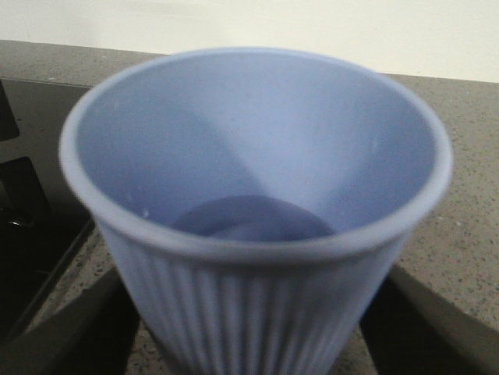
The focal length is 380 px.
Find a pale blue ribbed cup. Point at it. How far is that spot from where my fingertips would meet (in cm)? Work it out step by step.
Where the fingertips would meet: pixel (254, 283), depth ≈ 11.7 cm
Pale blue ribbed cup: pixel (184, 130), depth ≈ 11.8 cm
Forward = object depth − fingertip depth = 11.8 − 11.7 = 0.1 cm
Right of the fingertips ≈ -2.2 cm
Down from the fingertips ≈ -4.7 cm
Straight-line distance = √(forward² + right² + down²) = √(0.1² + (-2.2)² + (-4.7)²) = 5.2 cm
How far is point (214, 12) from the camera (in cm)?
37.3
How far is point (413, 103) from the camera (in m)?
0.093
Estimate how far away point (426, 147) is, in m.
0.084
